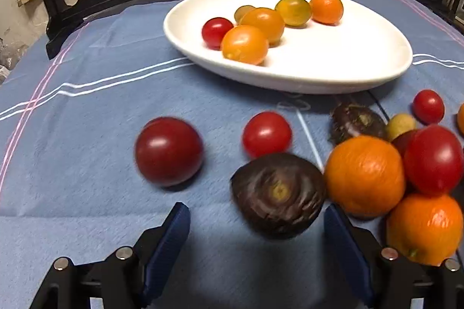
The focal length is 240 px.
<question>Camera distance of the glossy red tomato at x=168, y=145?</question>
<answer>0.109 meters</answer>
<question>Set the gripper width for the dark wrinkled fruit at x=278, y=190: how wide is it?</question>
<answer>0.041 meters</answer>
<question>How far away does the dark wrinkled fruit at x=278, y=190 sit from the point where this was shot?</question>
<answer>0.101 meters</answer>
<question>Estimate the distance from the camera to the white oval plate.</question>
<answer>0.220 meters</answer>
